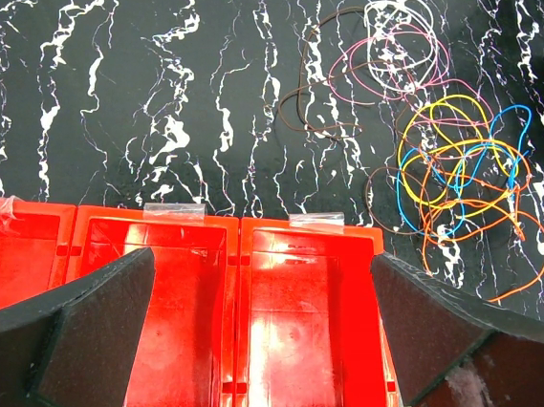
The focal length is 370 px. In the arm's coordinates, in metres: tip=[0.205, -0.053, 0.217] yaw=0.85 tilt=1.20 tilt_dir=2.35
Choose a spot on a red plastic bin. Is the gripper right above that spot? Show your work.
Red plastic bin: pixel (316, 371)
Where the gripper would land: (234, 296)
Gap right in the image ≈ 0.085 m
Gap up in the image ≈ -0.057 m
Image right, in the arm's axes = (cos(yaw), sin(yaw)) = (cos(0.85), sin(0.85)) = (0.660, 0.751)
Image up, in the arm's axes = (-sin(yaw), cos(yaw)) = (-0.751, 0.660)
Move = gap right · image right + gap up · image up = 0.085 · (0.660, 0.751) + (-0.057) · (-0.751, 0.660) = (0.099, 0.026) m
New position = tip + move = (0.205, -0.053) + (0.099, 0.026) = (0.304, -0.027) m
Distance to move = √(0.099² + 0.026²) = 0.102 m
Lined up (within 0.02 m)? 0.102 ≥ 0.02, so no
